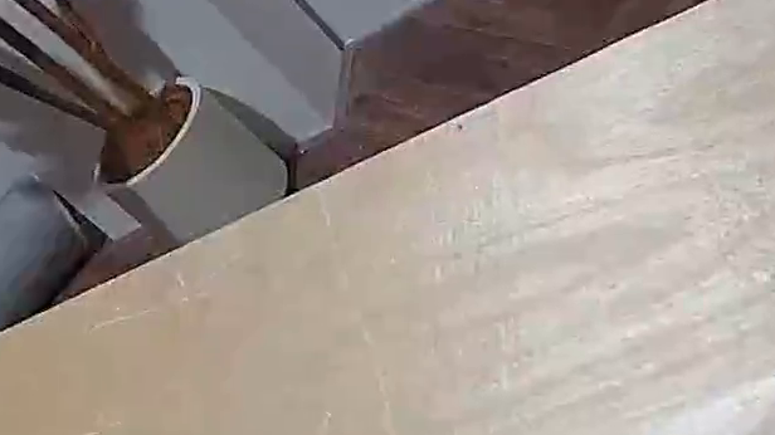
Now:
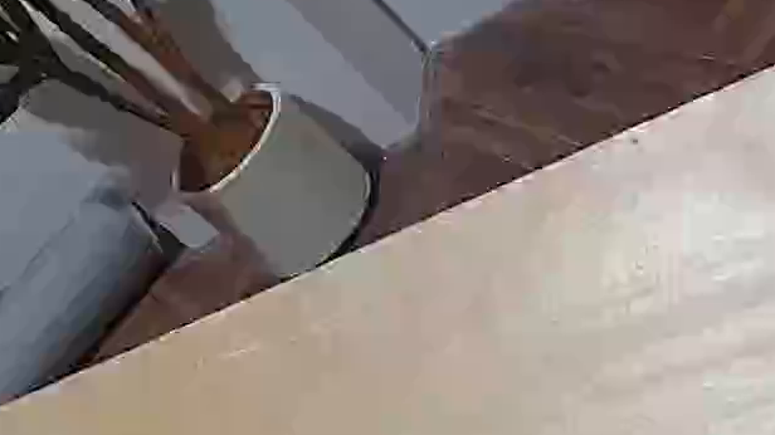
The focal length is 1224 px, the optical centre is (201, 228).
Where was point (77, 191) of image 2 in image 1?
[0, 183]
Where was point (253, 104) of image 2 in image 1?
[173, 98]
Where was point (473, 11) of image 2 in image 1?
[389, 10]
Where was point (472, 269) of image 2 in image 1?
[319, 240]
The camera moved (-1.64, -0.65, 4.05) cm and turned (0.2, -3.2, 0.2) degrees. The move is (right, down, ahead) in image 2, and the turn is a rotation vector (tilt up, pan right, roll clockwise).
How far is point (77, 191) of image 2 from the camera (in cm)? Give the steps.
Same point in image 1: (0, 183)
Lens distortion: small
Corrected for the turn = (0, 183) rotated by (-0.2, 3.2, -0.2) degrees = (70, 188)
Disparity in x = 70 - 77 = -7 px, too small to triangulate
Depth by eye: about 238.9 cm
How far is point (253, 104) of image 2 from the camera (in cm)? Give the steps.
Same point in image 1: (173, 98)
Lens distortion: small
Corrected for the turn = (173, 98) rotated by (-0.2, 3.2, -0.2) degrees = (241, 102)
Disparity in x = 241 - 253 = -12 px
Pixels from centre = 241 - 201 = 40 px
Depth = (focal length * move right - pixels from centre * move ahead) / disparity = (1224 * (-1.64) - 40 * 4.05) / (-12) = (-2007.36 - 162) / (-12) = -2169.36 / (-12) = 180.8 cm
